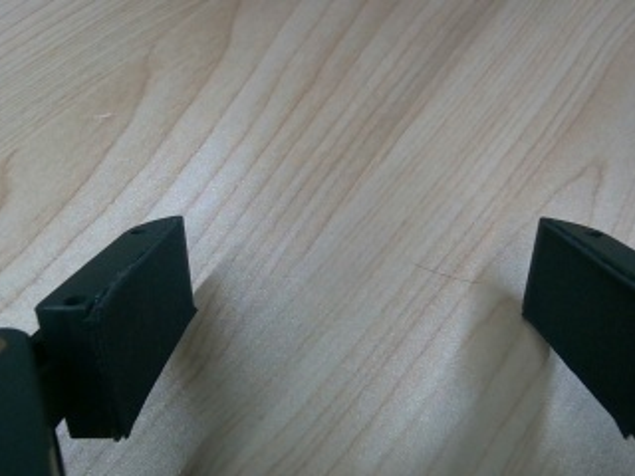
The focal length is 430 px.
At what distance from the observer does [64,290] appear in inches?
2.56

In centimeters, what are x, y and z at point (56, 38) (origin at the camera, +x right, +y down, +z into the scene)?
(-8.6, -6.6, 14.2)

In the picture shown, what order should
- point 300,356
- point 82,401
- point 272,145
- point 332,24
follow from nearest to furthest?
point 82,401, point 300,356, point 272,145, point 332,24

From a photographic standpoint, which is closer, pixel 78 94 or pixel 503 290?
pixel 503 290

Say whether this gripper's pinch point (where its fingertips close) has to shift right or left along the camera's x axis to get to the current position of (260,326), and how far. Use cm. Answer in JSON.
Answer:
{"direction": "left", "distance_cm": 2.5}

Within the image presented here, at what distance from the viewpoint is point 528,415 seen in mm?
91

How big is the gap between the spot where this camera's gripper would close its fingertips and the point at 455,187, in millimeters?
34

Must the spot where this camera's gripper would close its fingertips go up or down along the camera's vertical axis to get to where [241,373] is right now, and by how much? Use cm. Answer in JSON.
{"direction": "down", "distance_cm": 2.3}

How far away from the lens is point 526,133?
12.4 cm

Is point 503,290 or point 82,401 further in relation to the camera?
point 503,290

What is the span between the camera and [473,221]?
0.112m

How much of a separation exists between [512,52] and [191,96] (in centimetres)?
10.4

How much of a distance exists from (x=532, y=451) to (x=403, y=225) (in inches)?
2.28

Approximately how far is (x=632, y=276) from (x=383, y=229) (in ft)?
0.187

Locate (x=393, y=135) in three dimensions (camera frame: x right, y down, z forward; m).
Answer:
(0.022, -0.030, 0.124)

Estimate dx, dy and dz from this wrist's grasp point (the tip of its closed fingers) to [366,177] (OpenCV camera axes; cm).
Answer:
(0.2, -2.4, 0.5)

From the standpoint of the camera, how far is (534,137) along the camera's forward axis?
124mm

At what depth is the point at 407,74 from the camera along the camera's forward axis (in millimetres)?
135

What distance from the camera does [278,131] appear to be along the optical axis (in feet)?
0.411

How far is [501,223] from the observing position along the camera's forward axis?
11.2cm

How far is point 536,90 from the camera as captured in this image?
132 millimetres

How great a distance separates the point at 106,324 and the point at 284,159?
0.071 m

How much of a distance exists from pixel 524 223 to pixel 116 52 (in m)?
0.135

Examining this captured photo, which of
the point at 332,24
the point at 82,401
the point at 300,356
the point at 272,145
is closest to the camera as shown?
the point at 82,401

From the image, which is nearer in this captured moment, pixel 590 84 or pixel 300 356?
pixel 300 356

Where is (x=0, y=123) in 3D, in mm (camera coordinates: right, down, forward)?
(-93, -34, 128)

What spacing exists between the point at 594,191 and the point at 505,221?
0.028 m
